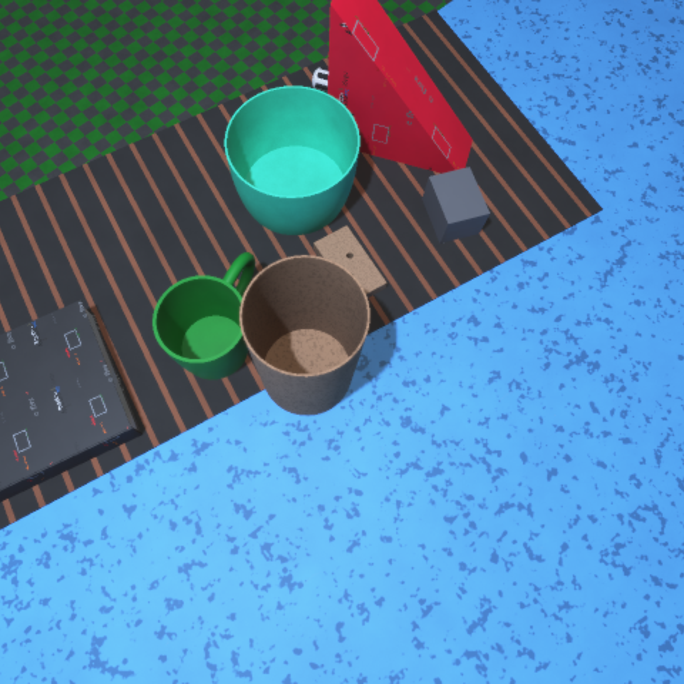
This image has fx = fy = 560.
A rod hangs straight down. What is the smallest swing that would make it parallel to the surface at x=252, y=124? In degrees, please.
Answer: 3 degrees
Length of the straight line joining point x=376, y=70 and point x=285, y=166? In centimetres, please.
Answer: 13.1 centimeters
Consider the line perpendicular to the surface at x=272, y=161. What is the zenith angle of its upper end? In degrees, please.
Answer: 0 degrees
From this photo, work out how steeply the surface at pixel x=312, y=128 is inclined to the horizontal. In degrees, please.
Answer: 83 degrees
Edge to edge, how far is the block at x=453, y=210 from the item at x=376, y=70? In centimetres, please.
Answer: 1.2 centimeters
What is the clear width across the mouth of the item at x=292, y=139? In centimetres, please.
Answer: 11.2 centimeters
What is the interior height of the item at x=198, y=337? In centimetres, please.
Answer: 6.6 centimeters
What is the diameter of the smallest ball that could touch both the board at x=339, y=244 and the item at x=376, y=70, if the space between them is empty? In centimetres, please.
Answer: 9.2 centimeters
